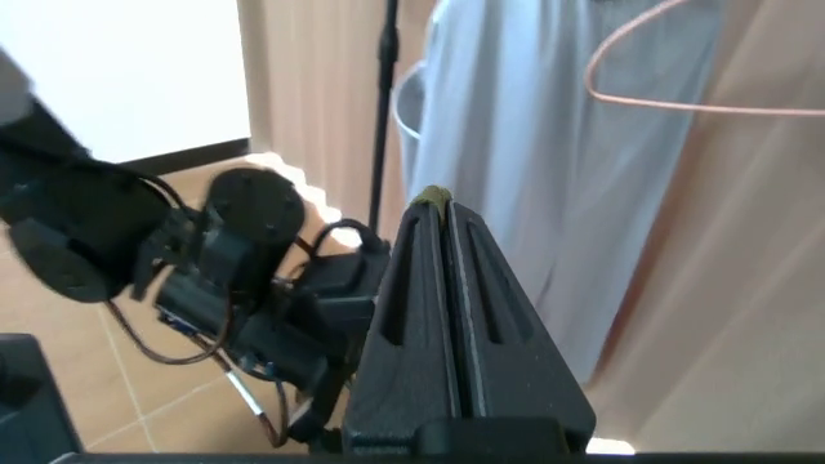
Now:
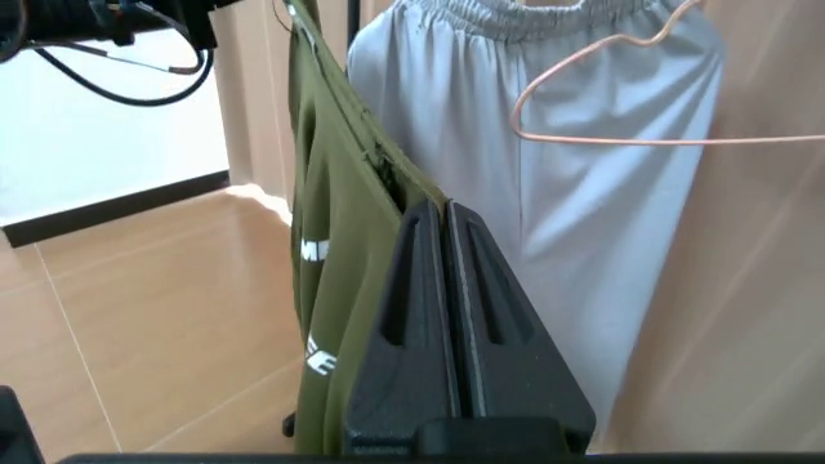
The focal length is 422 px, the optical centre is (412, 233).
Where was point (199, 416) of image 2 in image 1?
[214, 379]
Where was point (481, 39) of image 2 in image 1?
out of view
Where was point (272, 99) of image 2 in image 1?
[299, 64]
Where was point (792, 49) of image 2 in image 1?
out of view
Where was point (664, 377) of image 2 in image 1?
[693, 369]
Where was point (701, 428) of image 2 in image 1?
[728, 424]
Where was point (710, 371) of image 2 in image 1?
[745, 367]
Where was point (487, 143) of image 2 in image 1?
[541, 106]
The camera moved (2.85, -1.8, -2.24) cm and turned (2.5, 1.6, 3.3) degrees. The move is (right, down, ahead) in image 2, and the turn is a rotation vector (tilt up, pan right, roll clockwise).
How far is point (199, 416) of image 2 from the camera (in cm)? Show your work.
Match in image 1: (214, 379)
Lens distortion: small
Corrected for the turn = (214, 379) rotated by (-2.5, -1.6, -3.3) degrees = (205, 414)
Parallax in x = 205 − 199 = 6 px, too small to triangulate
Estimated depth ≈ 105.4 cm
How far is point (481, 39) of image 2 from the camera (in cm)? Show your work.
Match in image 1: out of view, so can't triangulate
Estimated depth ≈ 38.0 cm
